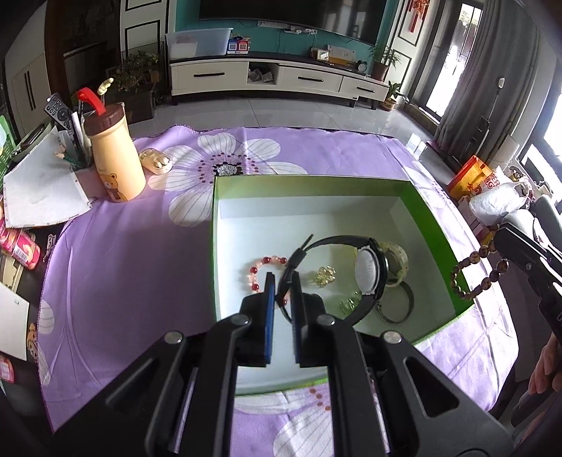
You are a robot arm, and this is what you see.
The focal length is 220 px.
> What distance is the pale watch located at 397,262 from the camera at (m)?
It's 0.238 m away.
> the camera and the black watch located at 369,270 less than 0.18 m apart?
yes
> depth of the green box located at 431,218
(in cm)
It's 24.6 cm away.
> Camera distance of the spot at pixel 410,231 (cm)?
29.1 cm from the camera.
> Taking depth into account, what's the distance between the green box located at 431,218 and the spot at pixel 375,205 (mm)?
Roughly 95 mm.
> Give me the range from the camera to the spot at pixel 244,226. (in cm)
27.8 cm from the camera.
